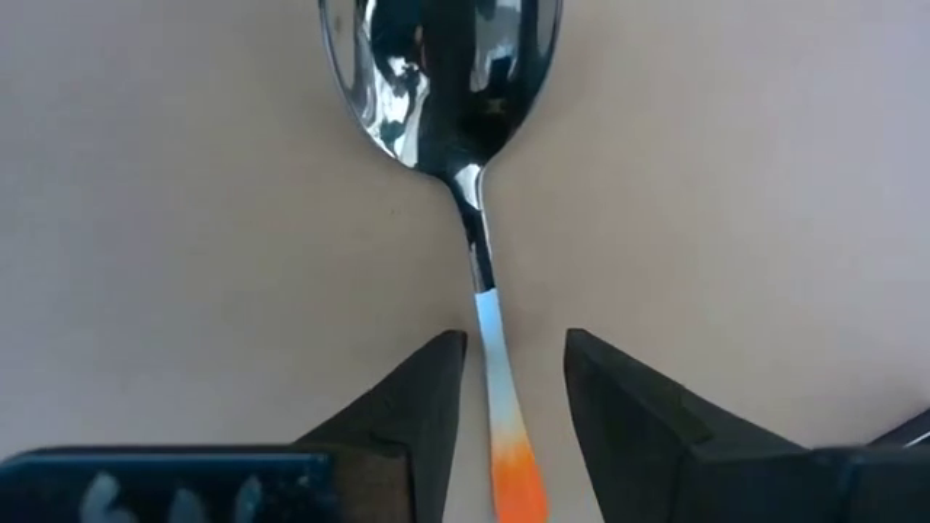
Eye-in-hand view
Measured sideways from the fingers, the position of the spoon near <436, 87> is 1.6 cm left.
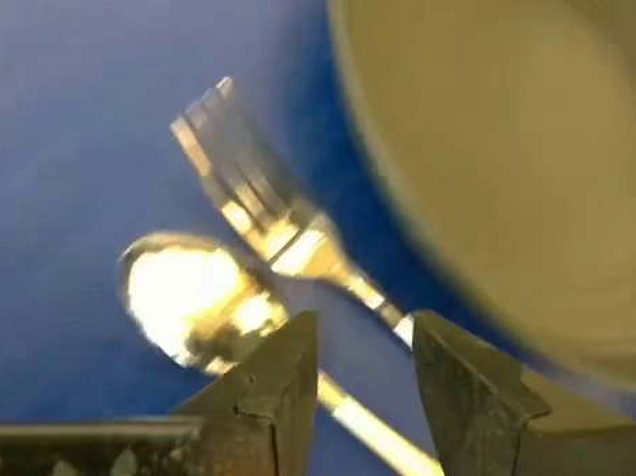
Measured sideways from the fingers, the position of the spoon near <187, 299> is 5.2 cm left.
